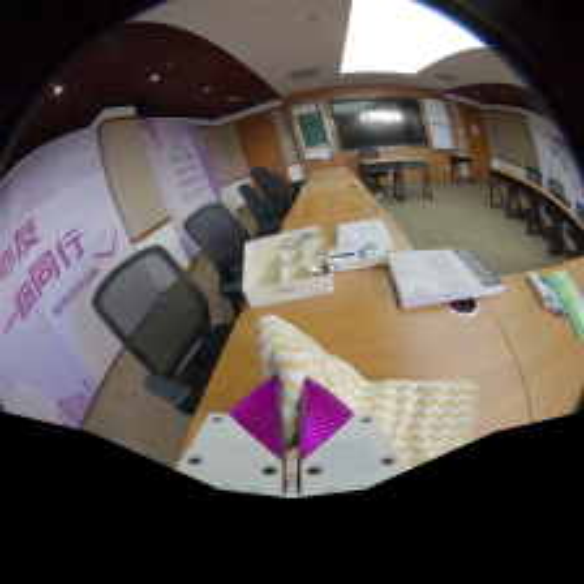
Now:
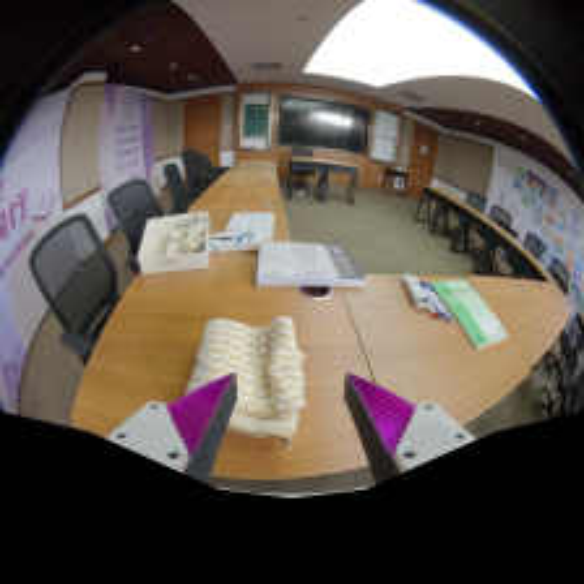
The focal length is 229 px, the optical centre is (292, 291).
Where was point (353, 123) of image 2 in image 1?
[403, 116]
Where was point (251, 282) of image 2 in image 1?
[395, 305]
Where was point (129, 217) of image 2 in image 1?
[209, 242]
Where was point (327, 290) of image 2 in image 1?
[473, 303]
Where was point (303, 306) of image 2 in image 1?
[459, 326]
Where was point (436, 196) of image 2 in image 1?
[504, 178]
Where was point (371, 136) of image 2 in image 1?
[427, 126]
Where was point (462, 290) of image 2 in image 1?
[565, 280]
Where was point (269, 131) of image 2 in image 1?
[330, 139]
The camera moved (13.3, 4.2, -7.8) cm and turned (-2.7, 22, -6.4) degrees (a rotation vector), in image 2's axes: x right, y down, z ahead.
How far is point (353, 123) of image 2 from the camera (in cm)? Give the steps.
Same point in image 1: (403, 116)
Lens distortion: too large to triangulate
Estimated depth ≈ 440.6 cm
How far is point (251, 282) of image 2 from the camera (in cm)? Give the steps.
Same point in image 1: (395, 305)
Lens distortion: too large to triangulate
Estimated depth ≈ 58.0 cm
